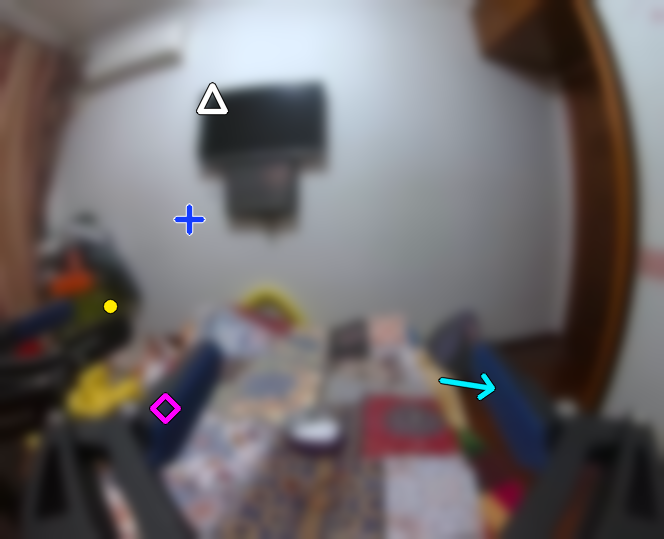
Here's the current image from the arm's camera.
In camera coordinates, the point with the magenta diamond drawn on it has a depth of 0.07 meters.
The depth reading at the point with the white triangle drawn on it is 1.46 meters.
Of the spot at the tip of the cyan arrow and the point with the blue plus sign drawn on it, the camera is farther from the point with the blue plus sign drawn on it.
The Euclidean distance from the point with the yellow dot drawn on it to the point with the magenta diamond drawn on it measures 1.98 meters.
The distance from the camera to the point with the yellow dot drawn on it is 1.52 meters.
